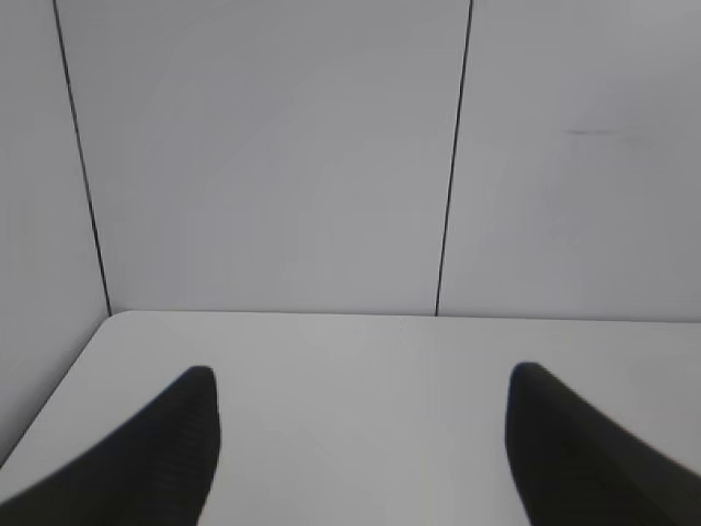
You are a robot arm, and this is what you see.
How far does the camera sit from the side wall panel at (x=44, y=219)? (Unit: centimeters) 53.3 cm
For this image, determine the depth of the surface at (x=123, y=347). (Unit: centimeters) 60.8 cm
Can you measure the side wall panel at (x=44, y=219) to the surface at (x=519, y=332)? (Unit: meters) 0.524 m
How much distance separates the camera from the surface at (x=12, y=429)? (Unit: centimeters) 49.6 cm
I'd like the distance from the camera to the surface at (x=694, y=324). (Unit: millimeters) 649 mm
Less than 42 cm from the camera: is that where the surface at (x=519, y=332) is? No
